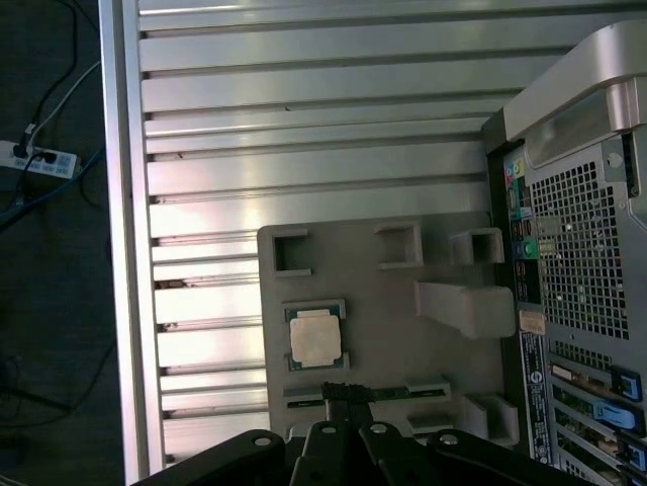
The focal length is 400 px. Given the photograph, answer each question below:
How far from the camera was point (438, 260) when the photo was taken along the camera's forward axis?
0.37 m

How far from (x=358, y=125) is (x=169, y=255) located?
0.21 meters

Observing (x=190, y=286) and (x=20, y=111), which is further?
(x=20, y=111)

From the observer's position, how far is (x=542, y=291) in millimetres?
318

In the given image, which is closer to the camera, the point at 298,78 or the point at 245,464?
the point at 245,464

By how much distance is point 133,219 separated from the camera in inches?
14.53

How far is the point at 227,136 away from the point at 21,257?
3.611ft

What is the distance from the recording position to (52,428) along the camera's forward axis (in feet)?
3.73

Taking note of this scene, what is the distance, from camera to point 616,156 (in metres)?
0.23

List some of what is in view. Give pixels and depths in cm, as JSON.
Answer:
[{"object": "slatted metal table", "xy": [304, 133], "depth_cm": 37.7}, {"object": "rail", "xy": [126, 254], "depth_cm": 36.7}, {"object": "cpu", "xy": [315, 339], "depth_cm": 34.9}]

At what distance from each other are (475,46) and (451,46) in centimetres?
2.4

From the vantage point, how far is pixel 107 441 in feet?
3.73

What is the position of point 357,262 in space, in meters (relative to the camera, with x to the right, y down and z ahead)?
(0.031, 0.013, 0.367)

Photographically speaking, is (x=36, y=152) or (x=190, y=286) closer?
(x=190, y=286)

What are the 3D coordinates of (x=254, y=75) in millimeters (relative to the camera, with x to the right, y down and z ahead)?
(-66, -163, 378)

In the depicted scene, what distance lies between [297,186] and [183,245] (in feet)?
0.39

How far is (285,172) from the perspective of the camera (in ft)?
1.23

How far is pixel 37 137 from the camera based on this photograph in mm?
1154
